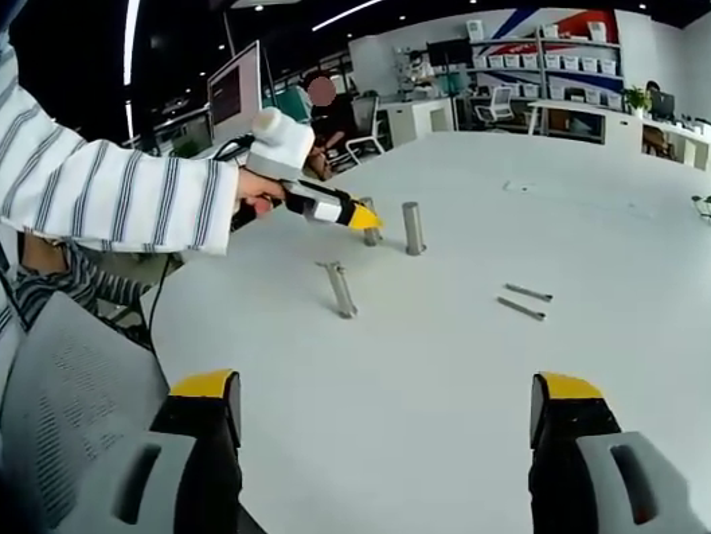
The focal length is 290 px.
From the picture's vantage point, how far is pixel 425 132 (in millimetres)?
3230

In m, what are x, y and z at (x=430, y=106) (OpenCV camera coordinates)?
(0.961, -2.072, 3.178)

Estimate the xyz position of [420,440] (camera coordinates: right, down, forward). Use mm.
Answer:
(42, 119, 164)

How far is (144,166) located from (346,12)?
17.960ft

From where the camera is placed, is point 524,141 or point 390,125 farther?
point 390,125

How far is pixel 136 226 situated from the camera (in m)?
0.223

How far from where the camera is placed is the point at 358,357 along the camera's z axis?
240 millimetres

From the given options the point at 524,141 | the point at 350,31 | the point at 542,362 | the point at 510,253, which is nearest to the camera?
the point at 542,362

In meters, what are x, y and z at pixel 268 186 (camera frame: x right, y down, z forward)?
(-0.097, -0.087, 0.294)

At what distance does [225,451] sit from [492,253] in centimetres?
32.9

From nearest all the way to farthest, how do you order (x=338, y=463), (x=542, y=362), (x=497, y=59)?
(x=338, y=463) → (x=542, y=362) → (x=497, y=59)

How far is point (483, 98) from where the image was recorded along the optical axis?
3.917 metres

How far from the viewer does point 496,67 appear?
12.006ft

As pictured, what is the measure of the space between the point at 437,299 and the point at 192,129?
5.772m

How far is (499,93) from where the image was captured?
3423mm

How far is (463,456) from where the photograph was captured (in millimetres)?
145

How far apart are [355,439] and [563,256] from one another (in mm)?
298

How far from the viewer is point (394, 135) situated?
3.344 meters

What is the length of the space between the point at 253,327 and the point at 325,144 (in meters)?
2.130

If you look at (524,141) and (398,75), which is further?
(398,75)

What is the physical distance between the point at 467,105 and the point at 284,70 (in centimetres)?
356.6

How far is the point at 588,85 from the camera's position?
2662mm

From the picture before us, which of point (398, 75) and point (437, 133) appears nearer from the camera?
point (437, 133)
